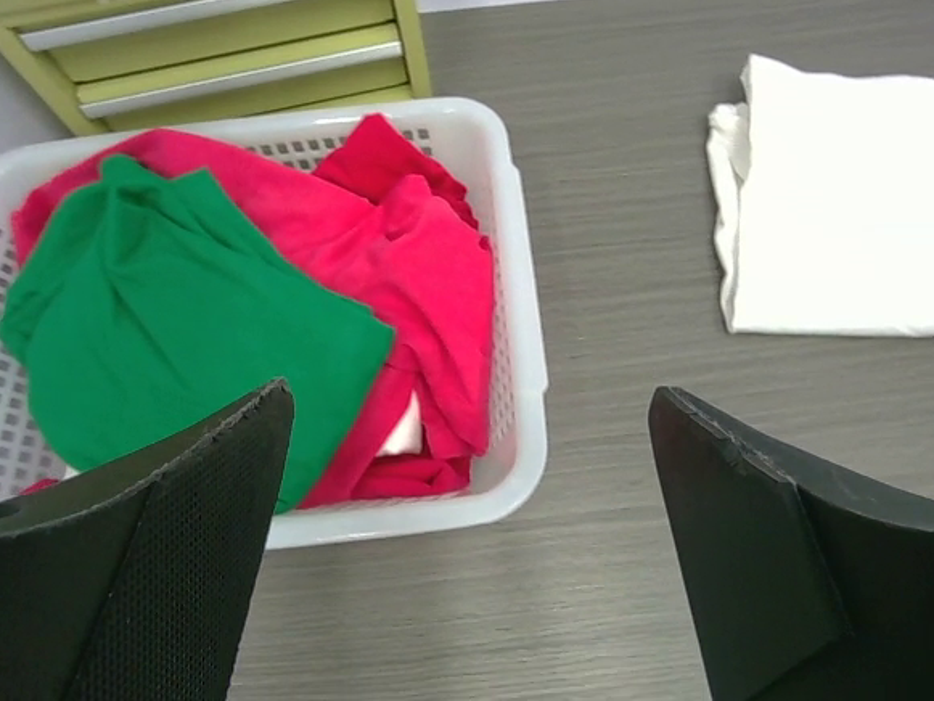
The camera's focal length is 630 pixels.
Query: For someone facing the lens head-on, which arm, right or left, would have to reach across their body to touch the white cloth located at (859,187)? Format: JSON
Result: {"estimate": "right"}
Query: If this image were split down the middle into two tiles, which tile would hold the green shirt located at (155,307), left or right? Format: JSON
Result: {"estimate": "left"}
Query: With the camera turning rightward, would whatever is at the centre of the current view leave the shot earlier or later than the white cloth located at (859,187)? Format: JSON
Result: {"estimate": "earlier"}
